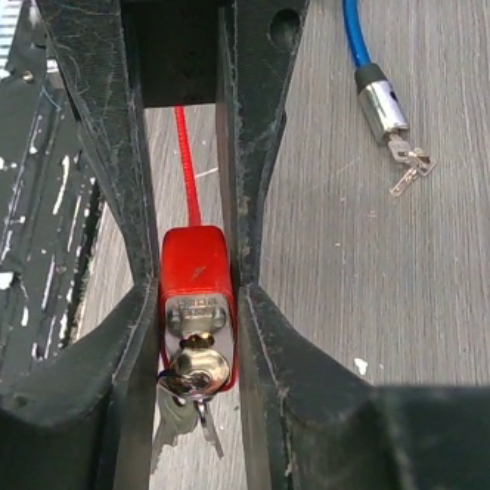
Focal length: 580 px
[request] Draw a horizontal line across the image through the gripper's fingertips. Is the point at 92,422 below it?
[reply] yes
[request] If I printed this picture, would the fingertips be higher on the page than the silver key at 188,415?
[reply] yes
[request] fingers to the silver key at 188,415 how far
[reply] 3.0 cm
